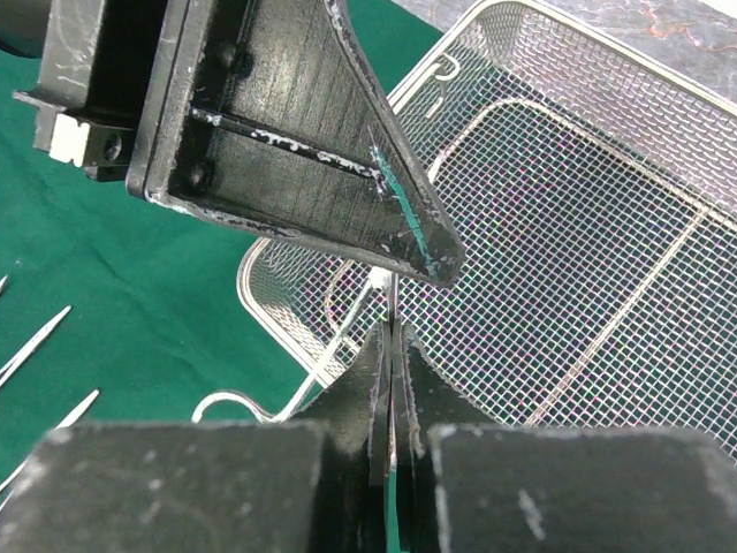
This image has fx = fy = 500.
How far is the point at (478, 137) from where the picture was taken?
The depth is 0.350 m.

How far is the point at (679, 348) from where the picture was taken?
The depth is 0.282 m.

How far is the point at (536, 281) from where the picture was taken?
The depth is 0.311 m.

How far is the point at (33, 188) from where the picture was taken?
The depth is 0.430 m.

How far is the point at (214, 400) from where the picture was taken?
The depth is 0.340 m.

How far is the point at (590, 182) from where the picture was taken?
The depth is 0.320 m.

